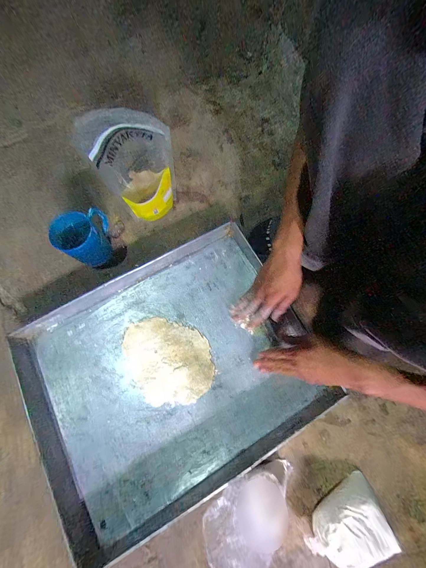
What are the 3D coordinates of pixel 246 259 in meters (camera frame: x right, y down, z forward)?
(0.079, -0.057, 0.520)

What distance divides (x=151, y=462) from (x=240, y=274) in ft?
1.330

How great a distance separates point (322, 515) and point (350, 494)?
0.060 m

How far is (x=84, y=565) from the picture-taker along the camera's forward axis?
0.349 metres

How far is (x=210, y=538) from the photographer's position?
26.0 centimetres

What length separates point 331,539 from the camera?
1.148 ft

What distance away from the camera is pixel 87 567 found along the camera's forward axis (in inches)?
13.69

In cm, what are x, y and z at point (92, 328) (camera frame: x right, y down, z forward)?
(-25.6, 9.6, 47.5)

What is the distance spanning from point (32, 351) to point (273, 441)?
1.649 feet

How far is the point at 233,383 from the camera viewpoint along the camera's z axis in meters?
0.454

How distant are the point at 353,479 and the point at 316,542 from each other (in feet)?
0.373

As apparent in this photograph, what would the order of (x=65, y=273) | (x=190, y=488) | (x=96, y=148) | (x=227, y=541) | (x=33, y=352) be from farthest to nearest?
1. (x=65, y=273)
2. (x=33, y=352)
3. (x=190, y=488)
4. (x=96, y=148)
5. (x=227, y=541)

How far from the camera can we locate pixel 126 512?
0.381 metres

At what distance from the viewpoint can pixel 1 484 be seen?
391 millimetres

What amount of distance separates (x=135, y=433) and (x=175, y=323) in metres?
0.218

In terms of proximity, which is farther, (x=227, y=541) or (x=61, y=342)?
(x=61, y=342)

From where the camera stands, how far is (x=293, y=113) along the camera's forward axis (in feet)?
1.987

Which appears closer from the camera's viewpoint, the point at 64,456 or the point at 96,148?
the point at 96,148

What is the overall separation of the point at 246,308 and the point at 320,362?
167mm

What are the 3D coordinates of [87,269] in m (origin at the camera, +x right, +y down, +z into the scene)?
(-0.281, -0.031, 0.500)

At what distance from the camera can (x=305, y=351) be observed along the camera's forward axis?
0.376 meters

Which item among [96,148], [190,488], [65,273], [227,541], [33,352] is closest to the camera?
[227,541]

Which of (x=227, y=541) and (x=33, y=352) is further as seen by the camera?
(x=33, y=352)
